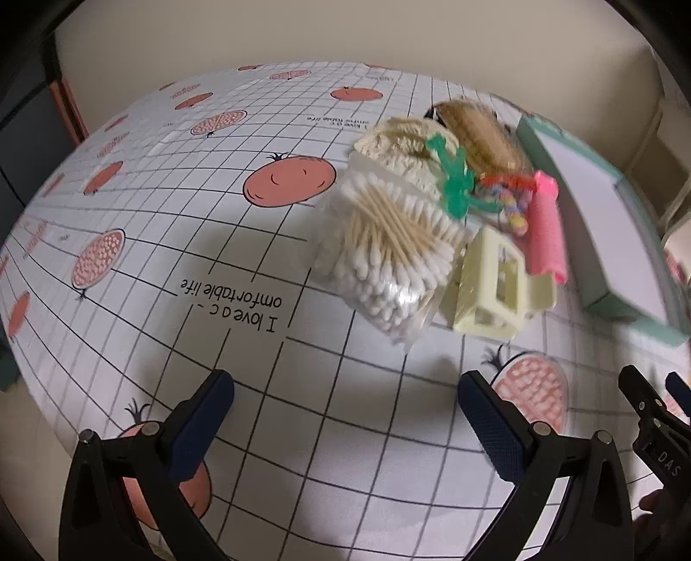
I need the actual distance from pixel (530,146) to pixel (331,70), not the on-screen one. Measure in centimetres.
Roughly 36.2 centimetres.
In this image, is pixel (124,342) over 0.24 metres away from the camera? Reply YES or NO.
NO
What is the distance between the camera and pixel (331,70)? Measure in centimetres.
It's roughly 35.0 centimetres from the lens.
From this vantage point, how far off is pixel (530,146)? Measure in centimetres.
Its depth is about 22.3 centimetres.
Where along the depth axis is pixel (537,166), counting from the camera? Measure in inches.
Pixel (537,166) sits about 8.2 inches away.
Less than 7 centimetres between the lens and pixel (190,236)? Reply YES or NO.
NO
